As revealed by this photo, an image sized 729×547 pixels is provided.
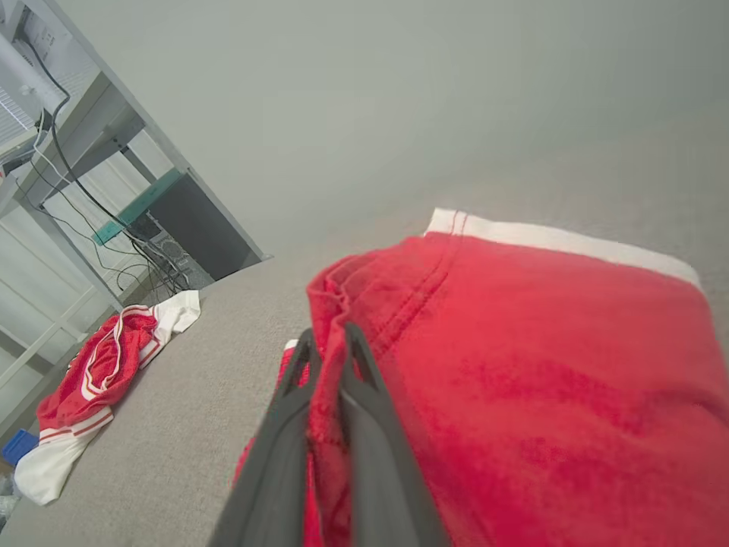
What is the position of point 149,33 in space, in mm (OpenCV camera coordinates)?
(-371, -415, 634)

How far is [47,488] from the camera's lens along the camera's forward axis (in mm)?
315

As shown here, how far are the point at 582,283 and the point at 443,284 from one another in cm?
5.4

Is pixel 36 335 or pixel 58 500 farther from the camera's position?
pixel 36 335

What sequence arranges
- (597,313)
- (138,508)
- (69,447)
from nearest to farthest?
(597,313) < (138,508) < (69,447)

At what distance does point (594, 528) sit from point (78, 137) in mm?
1182

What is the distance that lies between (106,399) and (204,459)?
0.22m

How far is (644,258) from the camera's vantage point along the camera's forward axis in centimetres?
16.7

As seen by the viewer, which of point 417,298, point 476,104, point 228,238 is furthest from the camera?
point 228,238

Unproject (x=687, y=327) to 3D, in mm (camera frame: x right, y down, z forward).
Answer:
(109, 18, 134)

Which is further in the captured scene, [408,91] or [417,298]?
[408,91]

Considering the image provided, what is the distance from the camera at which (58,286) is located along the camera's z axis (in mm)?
2038

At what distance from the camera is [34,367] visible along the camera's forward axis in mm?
1862

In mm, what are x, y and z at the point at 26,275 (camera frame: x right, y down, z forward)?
(-1903, 2, 1904)

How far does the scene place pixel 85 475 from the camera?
31.4cm

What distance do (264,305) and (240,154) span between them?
48.4 cm

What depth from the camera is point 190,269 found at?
1541 millimetres

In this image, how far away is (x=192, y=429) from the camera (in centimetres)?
27.2

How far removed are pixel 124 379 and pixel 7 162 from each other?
1.18 m

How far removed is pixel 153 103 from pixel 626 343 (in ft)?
2.81

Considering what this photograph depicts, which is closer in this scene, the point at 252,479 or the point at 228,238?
the point at 252,479

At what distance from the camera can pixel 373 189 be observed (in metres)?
0.73

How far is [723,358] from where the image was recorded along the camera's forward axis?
0.418ft
